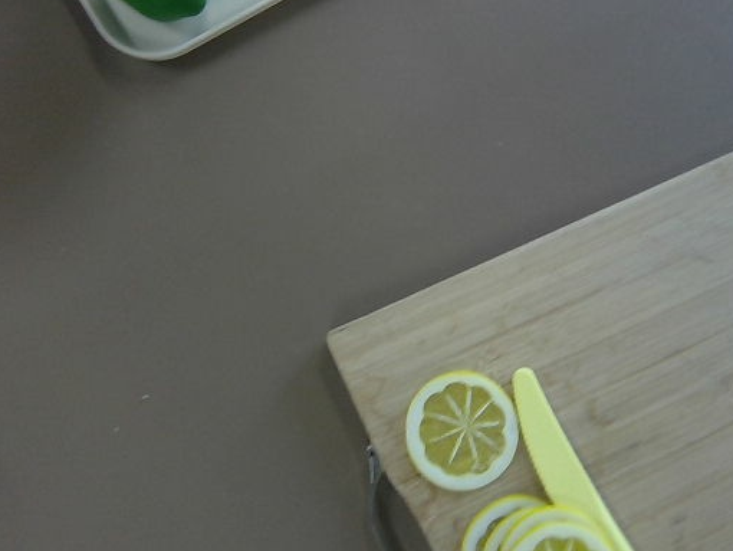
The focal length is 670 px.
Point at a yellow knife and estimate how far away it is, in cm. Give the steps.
Location: (564, 478)
Edge pixels: (546, 492), (585, 470)
Apparent size = sqrt((585 - 546)^2 + (492 - 470)^2) = 45 px
Real size ≈ 2.3 cm
Depth = focal length * real size / apparent size = 670 * 2.3 / 45 = 34.2 cm
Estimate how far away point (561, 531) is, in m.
0.324
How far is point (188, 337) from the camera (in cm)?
36.3
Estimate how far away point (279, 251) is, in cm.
37.3
